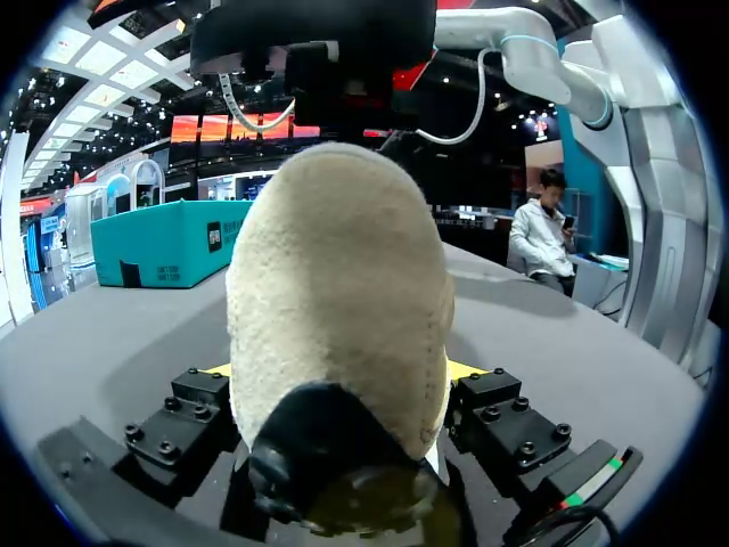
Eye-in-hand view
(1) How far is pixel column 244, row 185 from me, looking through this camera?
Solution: Roughly 4.31 metres
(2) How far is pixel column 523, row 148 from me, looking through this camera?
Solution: Roughly 3.13 metres
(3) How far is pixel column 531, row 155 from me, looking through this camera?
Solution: Roughly 3.13 metres
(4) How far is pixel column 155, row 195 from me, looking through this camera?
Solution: Roughly 3.82 metres
